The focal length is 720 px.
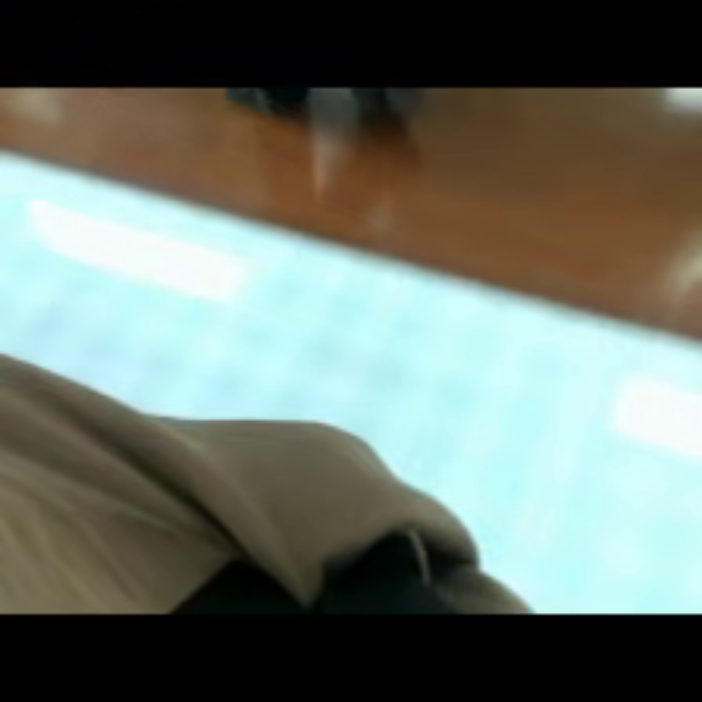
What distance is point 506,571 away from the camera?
26.02 inches

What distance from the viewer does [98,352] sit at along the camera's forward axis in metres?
0.764

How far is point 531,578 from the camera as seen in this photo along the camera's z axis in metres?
0.658

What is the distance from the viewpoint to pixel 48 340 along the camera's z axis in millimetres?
773
